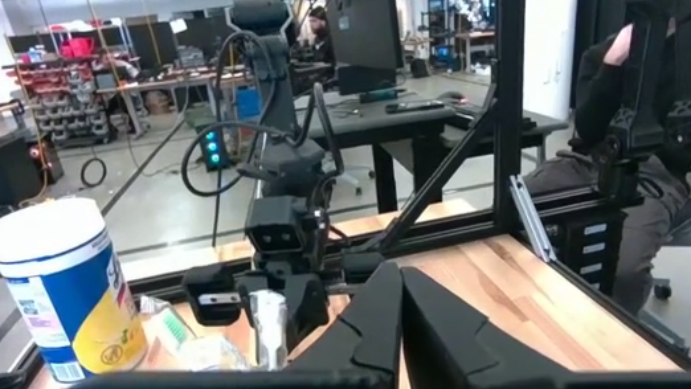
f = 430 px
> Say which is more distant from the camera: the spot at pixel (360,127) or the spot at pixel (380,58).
spot at pixel (360,127)
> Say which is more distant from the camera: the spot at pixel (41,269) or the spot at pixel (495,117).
spot at pixel (495,117)
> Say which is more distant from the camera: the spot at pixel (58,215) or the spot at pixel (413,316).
spot at pixel (58,215)
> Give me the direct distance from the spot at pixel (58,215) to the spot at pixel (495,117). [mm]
634
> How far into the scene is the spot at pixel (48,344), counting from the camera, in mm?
515
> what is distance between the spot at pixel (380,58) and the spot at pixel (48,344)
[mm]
907
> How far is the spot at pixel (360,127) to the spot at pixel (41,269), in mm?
981
